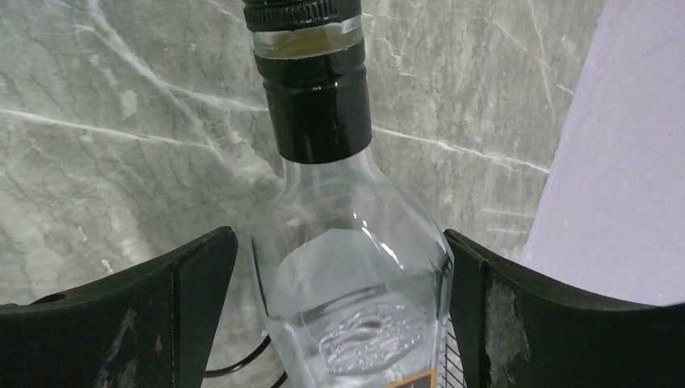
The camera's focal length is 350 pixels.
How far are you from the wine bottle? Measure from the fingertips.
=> about 1.6 inches
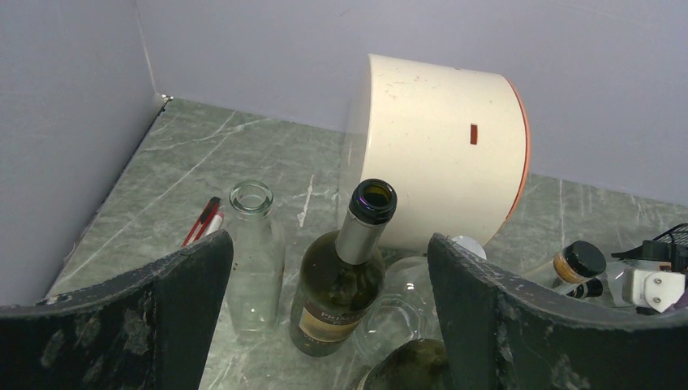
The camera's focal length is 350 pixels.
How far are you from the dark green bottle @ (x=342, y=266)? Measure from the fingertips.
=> about 5.1 inches
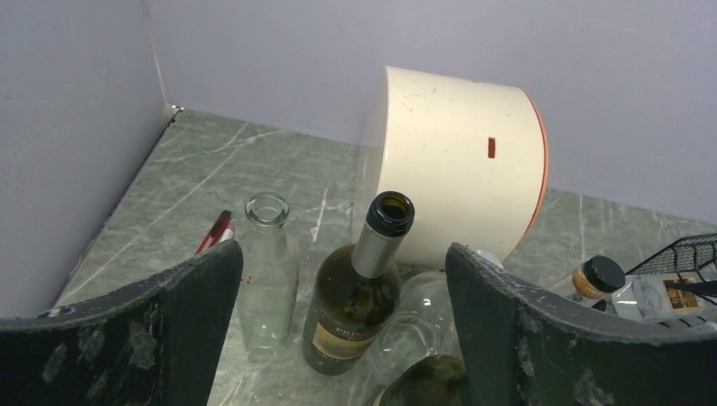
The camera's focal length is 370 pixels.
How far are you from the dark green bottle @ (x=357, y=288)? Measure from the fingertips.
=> about 5.6 inches
